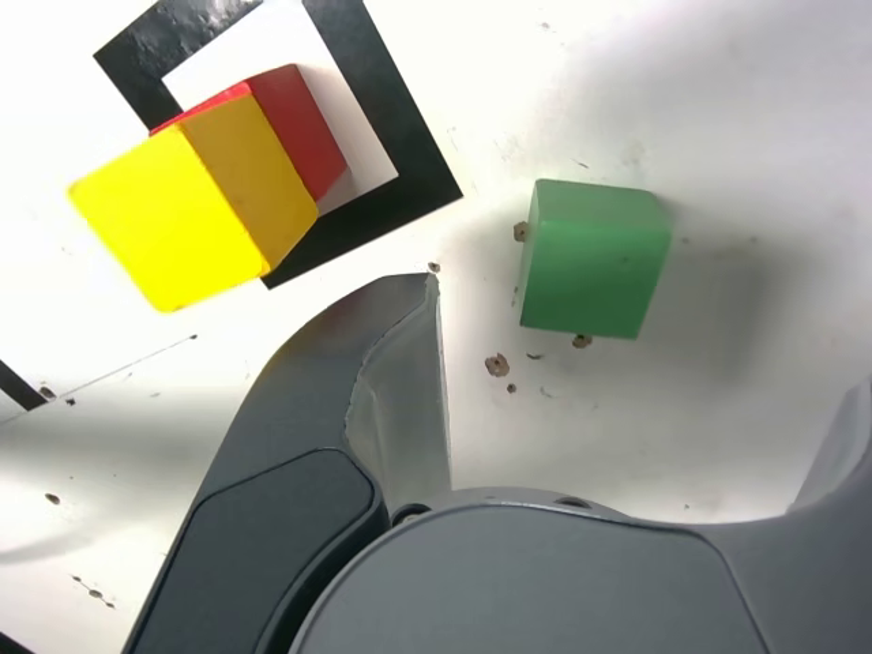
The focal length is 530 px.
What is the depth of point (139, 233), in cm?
13.4
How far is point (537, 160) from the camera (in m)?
0.190
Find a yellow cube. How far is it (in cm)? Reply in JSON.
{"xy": [205, 207], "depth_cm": 12.8}
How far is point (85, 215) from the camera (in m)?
0.133
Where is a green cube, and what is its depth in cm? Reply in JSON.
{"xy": [597, 239], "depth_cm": 16.1}
